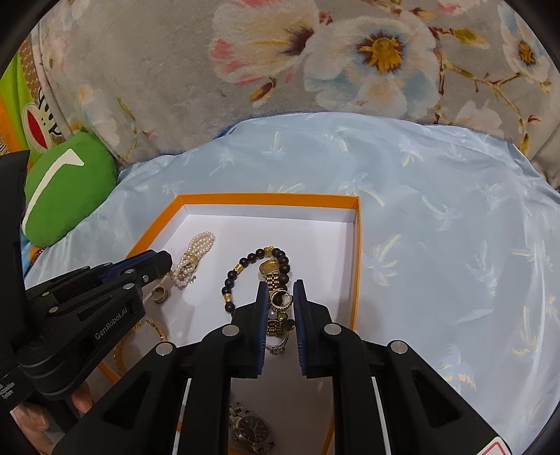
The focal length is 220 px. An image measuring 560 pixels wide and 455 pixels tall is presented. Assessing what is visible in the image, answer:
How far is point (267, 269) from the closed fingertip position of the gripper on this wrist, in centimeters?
4.2

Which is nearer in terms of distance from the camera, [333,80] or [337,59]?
[337,59]

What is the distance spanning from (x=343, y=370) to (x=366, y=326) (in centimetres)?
8.8

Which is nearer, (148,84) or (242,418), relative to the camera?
(242,418)

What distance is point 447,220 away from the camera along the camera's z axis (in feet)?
0.572

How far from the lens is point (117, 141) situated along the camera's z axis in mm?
374

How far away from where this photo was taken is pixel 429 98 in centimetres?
23.8

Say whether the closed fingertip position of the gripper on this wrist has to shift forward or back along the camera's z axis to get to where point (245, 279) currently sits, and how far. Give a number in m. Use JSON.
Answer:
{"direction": "forward", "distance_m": 0.048}

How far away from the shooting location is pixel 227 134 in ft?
1.160

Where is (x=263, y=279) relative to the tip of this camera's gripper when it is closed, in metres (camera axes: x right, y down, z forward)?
(-0.016, -0.001, 0.046)

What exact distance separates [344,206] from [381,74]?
234mm

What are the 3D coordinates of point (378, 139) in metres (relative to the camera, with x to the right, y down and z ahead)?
(0.129, -0.128, 0.249)

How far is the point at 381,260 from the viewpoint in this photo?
0.545ft

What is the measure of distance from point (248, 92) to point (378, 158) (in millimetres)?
234

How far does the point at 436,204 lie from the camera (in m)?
0.188

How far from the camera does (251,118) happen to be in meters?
0.343

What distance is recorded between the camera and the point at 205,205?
24.3 centimetres

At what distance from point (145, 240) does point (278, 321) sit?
0.165 meters

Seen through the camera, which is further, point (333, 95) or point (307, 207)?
point (333, 95)

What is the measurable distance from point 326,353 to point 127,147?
0.563 metres

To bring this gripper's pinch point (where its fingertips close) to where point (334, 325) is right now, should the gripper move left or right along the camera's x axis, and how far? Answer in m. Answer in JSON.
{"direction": "right", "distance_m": 0.020}

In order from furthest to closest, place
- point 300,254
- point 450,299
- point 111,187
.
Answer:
point 111,187, point 300,254, point 450,299

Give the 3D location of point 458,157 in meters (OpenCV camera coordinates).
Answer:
(0.247, -0.109, 0.212)

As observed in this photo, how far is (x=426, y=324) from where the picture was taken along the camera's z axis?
4.68 inches

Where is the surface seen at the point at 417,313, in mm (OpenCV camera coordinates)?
(98, 57, 127)

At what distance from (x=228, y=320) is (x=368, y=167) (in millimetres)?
218

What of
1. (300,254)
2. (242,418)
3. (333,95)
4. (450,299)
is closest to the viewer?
(242,418)
